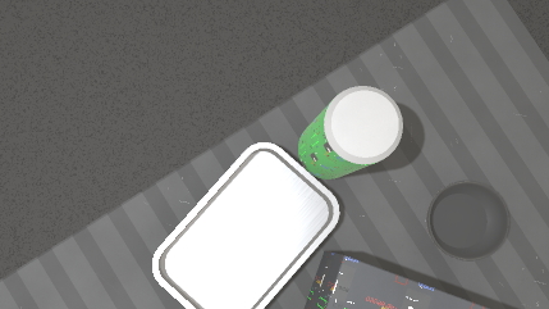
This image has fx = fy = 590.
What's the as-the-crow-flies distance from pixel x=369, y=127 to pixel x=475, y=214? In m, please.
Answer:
0.19
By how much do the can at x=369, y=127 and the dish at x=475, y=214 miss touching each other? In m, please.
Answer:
0.07
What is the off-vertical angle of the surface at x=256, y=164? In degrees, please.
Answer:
90
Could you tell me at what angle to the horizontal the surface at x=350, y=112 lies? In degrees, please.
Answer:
0
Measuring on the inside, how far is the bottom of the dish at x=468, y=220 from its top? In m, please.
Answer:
0.02
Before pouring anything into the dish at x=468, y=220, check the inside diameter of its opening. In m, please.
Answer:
0.07
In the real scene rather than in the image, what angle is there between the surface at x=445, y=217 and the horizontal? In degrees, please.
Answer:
0
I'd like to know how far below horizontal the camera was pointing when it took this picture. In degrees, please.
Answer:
81
